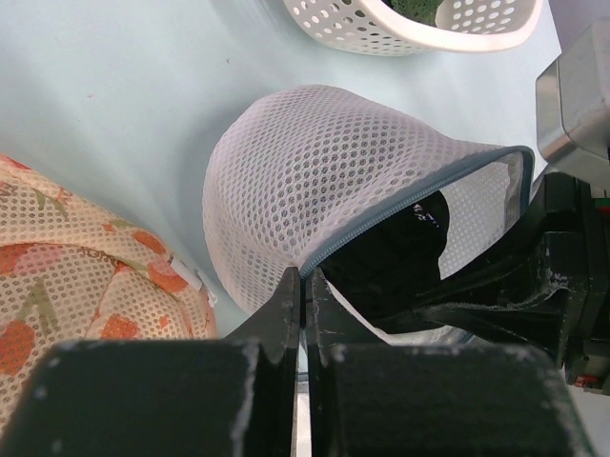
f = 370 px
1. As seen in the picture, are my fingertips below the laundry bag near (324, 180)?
yes
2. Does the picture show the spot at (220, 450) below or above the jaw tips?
below
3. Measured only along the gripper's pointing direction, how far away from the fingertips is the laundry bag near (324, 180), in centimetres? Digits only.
3.6
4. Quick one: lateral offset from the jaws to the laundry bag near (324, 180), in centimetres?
0.9 to the right
